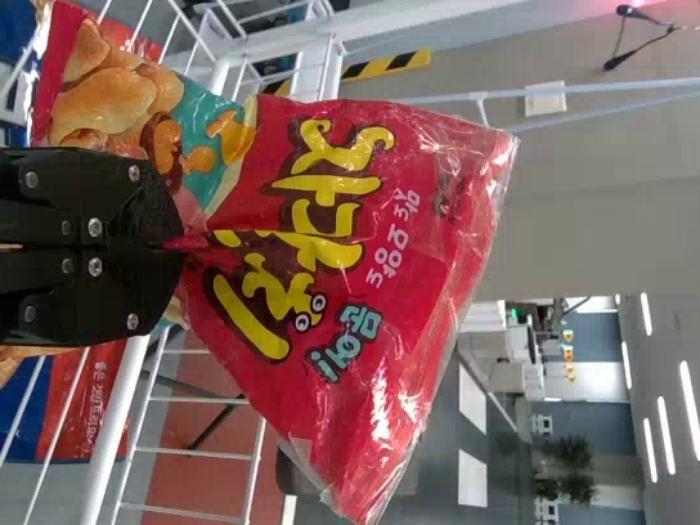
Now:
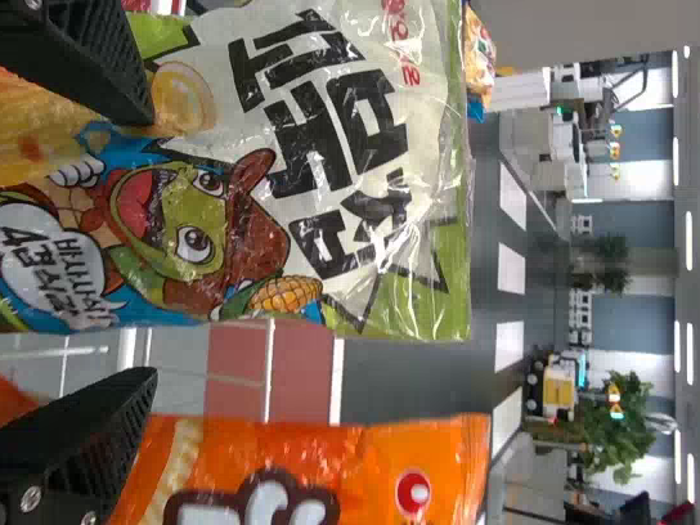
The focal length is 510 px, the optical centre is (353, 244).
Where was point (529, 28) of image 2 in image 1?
[485, 270]
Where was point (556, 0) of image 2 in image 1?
[508, 251]
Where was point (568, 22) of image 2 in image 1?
[519, 268]
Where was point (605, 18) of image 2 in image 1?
[553, 268]
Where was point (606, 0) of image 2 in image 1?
[553, 255]
